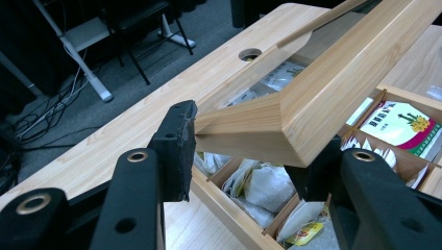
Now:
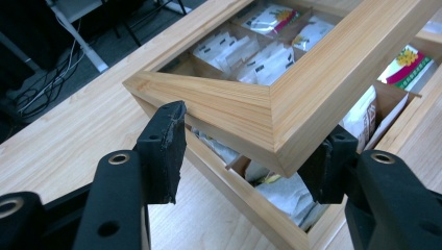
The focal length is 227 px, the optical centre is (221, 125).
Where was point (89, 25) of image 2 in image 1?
[93, 53]
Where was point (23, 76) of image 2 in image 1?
[25, 101]
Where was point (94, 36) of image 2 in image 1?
[98, 64]
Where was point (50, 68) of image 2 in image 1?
[52, 93]
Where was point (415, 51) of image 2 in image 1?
[426, 118]
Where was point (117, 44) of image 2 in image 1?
[120, 72]
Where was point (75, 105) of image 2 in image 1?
[93, 147]
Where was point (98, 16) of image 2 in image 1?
[104, 45]
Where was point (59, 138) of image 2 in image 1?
[77, 181]
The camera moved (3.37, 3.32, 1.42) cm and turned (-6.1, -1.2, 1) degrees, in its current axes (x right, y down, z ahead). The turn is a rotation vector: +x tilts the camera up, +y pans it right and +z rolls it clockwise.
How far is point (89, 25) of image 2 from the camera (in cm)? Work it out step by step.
Match in image 1: (93, 53)
Lens distortion: small
Without the rotation = (93, 53) rotated by (6.1, 1.2, -1) degrees = (93, 29)
Disparity in x = 93 − 89 = 4 px, too small to triangulate
Depth by eye ≈ 186.3 cm
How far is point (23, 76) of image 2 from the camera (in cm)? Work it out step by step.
Match in image 1: (25, 101)
Lens distortion: small
Without the rotation = (25, 101) rotated by (6.1, 1.2, -1) degrees = (29, 80)
Disparity in x = 29 − 23 = 6 px, too small to triangulate
Depth by eye ≈ 176.3 cm
